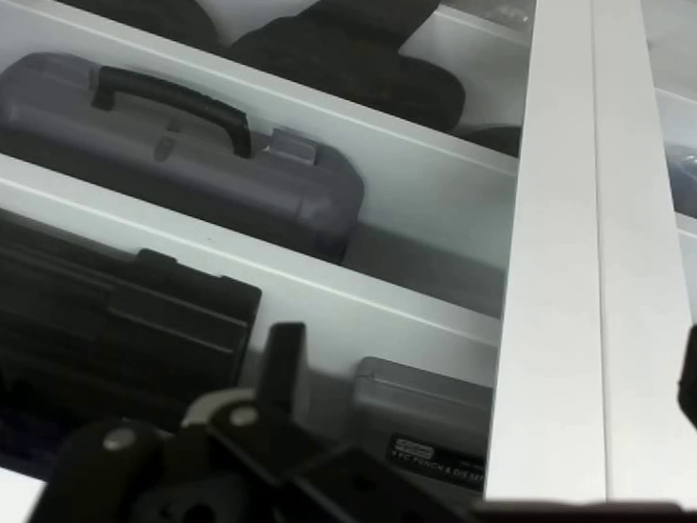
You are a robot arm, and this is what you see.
Operator: Let me know the depth of the point at (171, 88).
Robot: Roughly 586 millimeters.
Operator: Given the point at (647, 246) and the point at (339, 190), return the one closer to the camera.
Robot: The point at (647, 246).
Operator: Which is closer to where the photo was taken from, the point at (586, 146) or the point at (517, 432)?
Robot: The point at (517, 432).
Operator: Report the depth value at the point at (203, 115).
Robot: Roughly 592 millimeters.
Operator: For the log: distance between the point at (647, 246) and the point at (171, 88)?
Robot: Roughly 396 millimeters.
